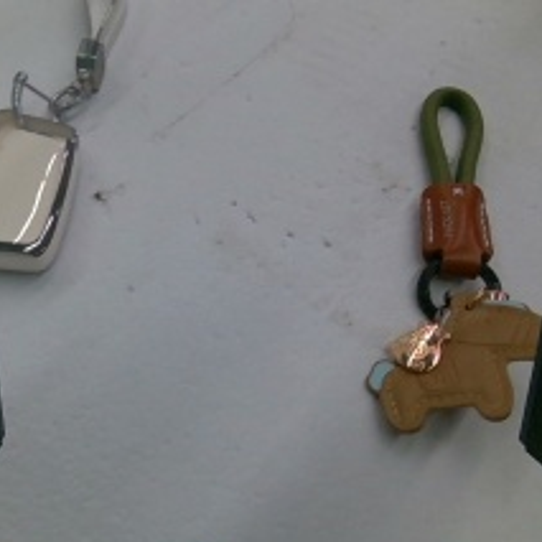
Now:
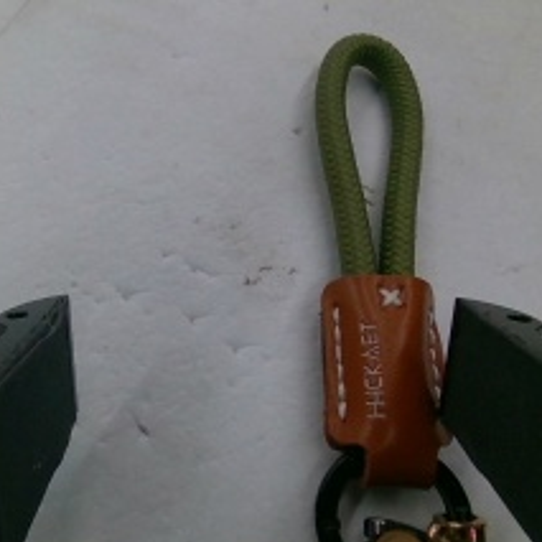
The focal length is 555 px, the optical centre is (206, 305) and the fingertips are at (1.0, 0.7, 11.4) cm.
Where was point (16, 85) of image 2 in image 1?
[259, 87]
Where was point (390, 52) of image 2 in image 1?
[465, 97]
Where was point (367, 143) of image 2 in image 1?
[450, 139]
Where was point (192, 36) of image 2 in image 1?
[355, 77]
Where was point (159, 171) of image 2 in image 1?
[337, 135]
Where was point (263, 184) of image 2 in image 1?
[394, 148]
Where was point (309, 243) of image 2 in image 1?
[416, 178]
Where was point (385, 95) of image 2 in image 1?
[462, 118]
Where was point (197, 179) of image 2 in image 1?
[357, 142]
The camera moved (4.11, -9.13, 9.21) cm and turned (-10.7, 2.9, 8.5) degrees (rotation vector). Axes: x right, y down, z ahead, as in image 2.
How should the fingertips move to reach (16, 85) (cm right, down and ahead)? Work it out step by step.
Same point in image 1: (259, 87)
Lens distortion: small
Without the rotation = (259, 87) rotated by (10.7, -2.9, -8.5) degrees = (191, -47)
Shift in x = 191 - 16 = 175 px
Pixels from centre = 191 - 206 = -15 px
Depth = (focal length * move right - pixels from centre * move ahead) / shift = (555 * 4.11 - (-15) * 9.21) / 175 = (2281.05 - (-138.15)) / 175 = 2419.2 / 175 = 13.8 cm
Right of the camera = (x - centre x) * depth / focal length = (16 - 206) * 13.8 / 555 = -4.7 cm
Down from the camera = (y - centre y) * depth / focal length = (85 - 305) * 13.8 / 555 = -5.5 cm
Offset = (right, down, depth) - fingertips = (-4.7, -5.5, 13.8) - (1.0, 0.7, 11.4) = (-5.7, -6.2, 2.4) cm
If I closed now, would that point be between the fingertips? no
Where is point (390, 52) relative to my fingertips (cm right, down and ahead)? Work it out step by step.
Same point in image 1: (465, 97)
Lens distortion: small
Without the rotation = (465, 97) rotated by (10.7, -2.9, -8.5) degrees = (412, -64)
Shift in y = -64 - 52 = -116 px
Pixels from centre = -64 - 305 = -369 px
Depth = (focal length * move down - pixels from centre * move ahead) / shift = (555 * (-9.13) - (-369) * 9.21) / (-116) = (-5067.15 - (-3398.49)) / (-116) = -1668.66 / (-116) = 14.4 cm
Right of the camera = (x - centre x) * depth / focal length = (390 - 206) * 14.4 / 555 = 4.8 cm
Down from the camera = (y - centre y) * depth / focal length = (52 - 305) * 14.4 / 555 = -6.6 cm
Offset = (right, down, depth) - fingertips = (4.8, -6.6, 14.4) - (1.0, 0.7, 11.4) = (3.8, -7.3, 3.0) cm
If I closed now, would that point be between the fingertips? no
